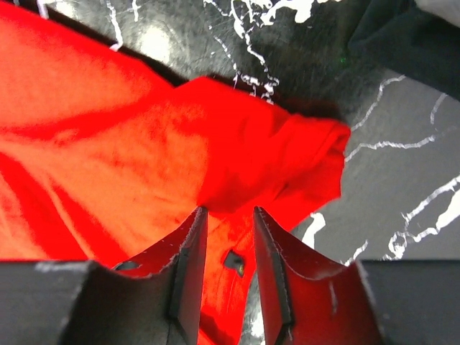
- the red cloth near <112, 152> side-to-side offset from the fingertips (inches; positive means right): -2.6
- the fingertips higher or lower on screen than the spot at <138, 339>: higher
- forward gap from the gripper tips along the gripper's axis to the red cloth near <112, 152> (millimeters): 30
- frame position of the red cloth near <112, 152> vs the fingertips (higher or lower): higher
